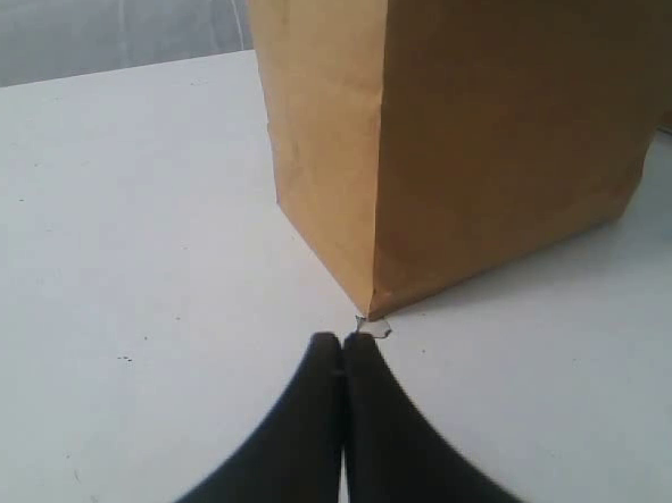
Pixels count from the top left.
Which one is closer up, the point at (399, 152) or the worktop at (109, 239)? The point at (399, 152), I think.
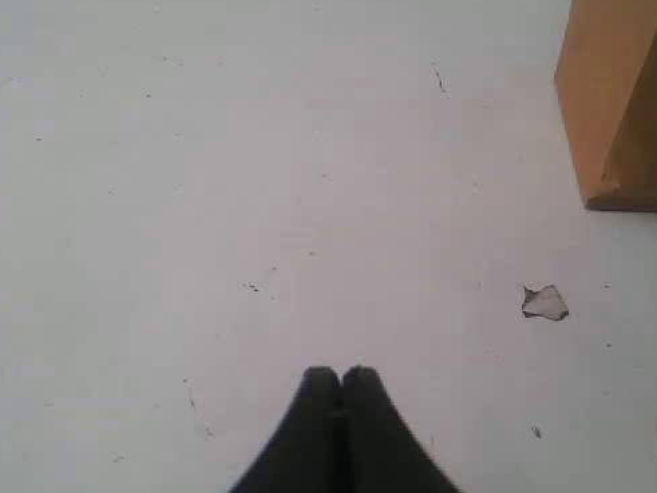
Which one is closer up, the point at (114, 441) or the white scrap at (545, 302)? The point at (114, 441), I think.
